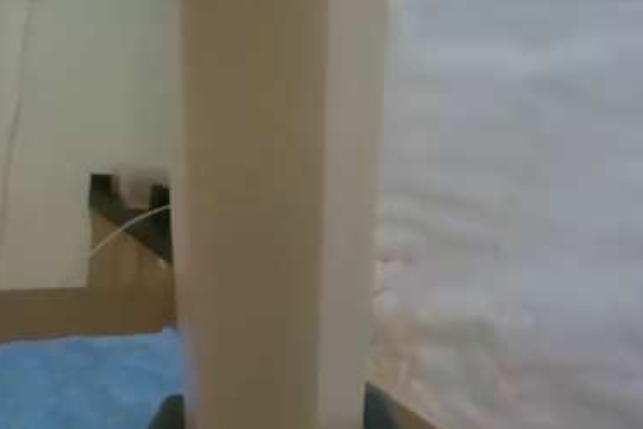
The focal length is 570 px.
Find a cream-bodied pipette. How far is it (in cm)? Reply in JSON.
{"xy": [258, 210], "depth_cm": 6.1}
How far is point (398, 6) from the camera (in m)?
0.72
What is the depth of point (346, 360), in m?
0.07
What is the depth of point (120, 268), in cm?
153.9
